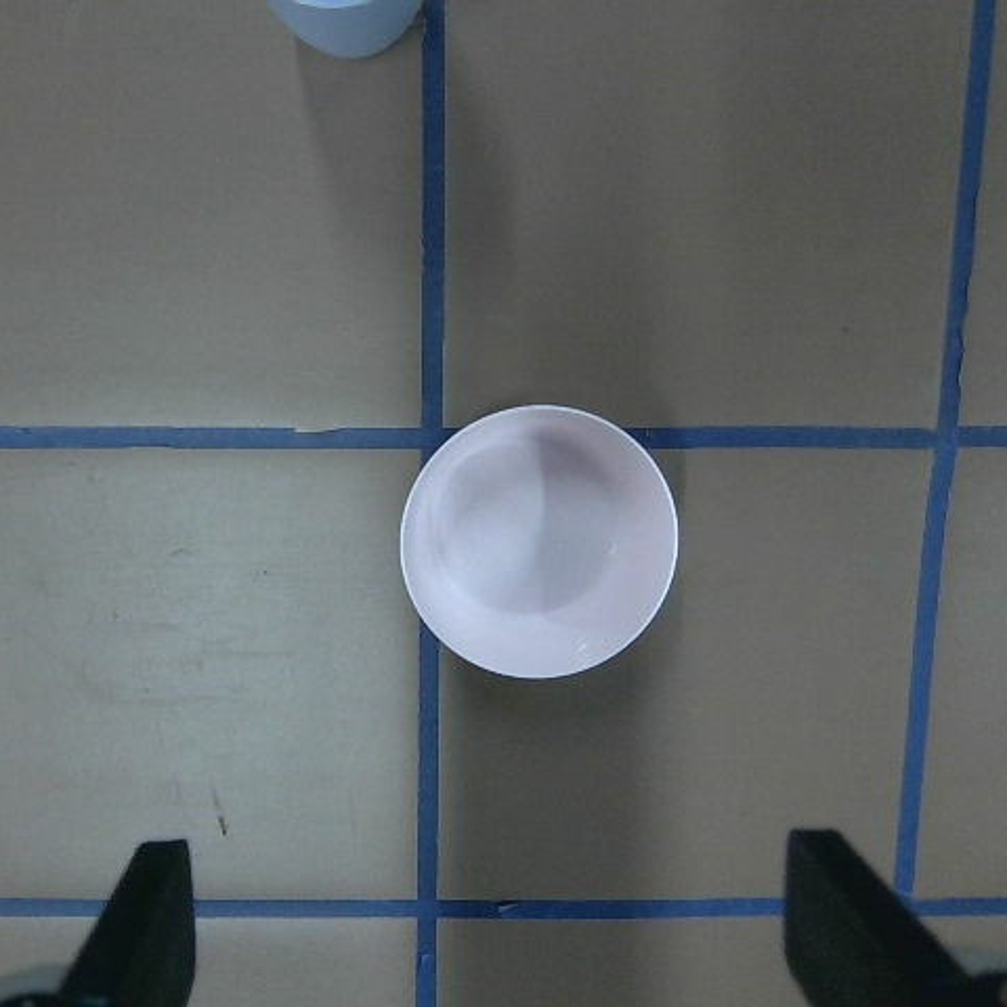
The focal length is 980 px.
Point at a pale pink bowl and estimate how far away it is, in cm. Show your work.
Location: (538, 542)
Opposite edges: (401, 542), (680, 542)
Size in pixels = 680 - 401 = 279 px
Actual size ≈ 12.1 cm
Distance from the camera = focal length · actual size / size in pixels = 980 · 12.1 / 279 = 42.5 cm
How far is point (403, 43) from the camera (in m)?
0.419
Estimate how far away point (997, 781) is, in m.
0.491
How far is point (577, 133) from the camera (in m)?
0.427
